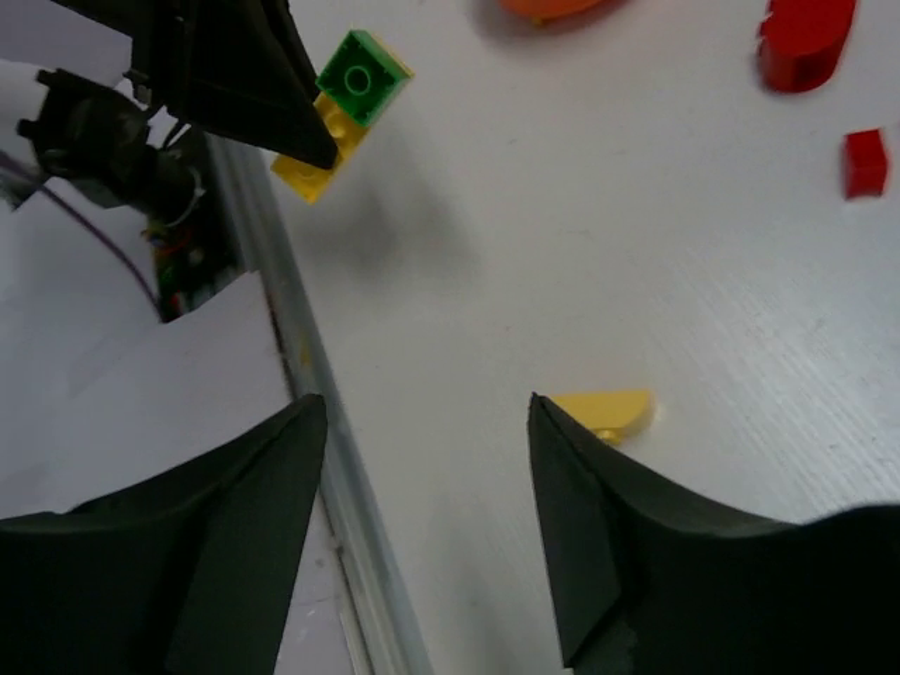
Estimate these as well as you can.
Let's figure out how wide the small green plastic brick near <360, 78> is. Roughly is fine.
3 cm

